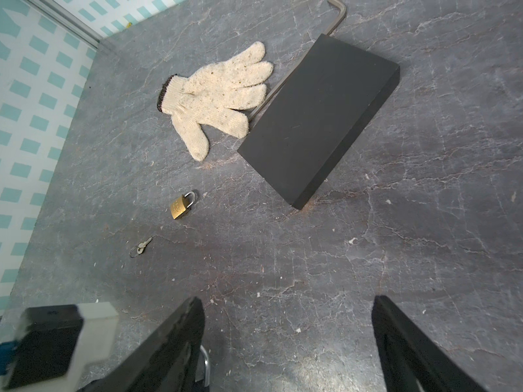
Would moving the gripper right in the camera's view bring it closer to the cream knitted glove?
no

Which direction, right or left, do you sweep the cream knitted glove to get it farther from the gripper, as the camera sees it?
left

